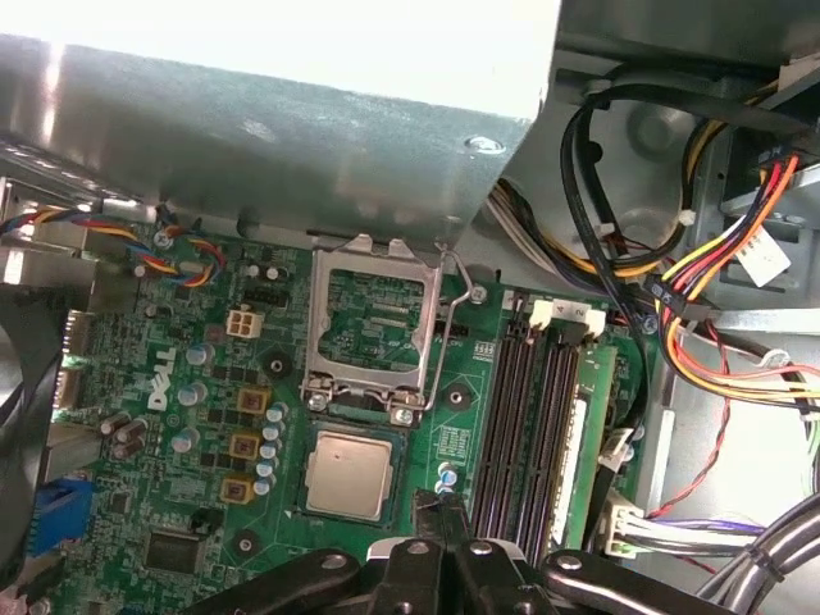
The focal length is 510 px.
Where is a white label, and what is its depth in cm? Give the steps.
Location: (761, 256)
Endpoints: (748, 240), (776, 276)
Apparent size = sqrt((776 - 748)^2 + (276 - 240)^2) = 46 px
Actual size ≈ 1.7 cm
Distance = focal length * actual size / apparent size = 510 * 1.7 / 46 = 18.8 cm
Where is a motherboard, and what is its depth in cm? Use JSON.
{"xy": [228, 473], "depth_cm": 20.9}
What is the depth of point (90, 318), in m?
0.209
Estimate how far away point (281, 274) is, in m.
0.208
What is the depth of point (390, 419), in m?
0.211
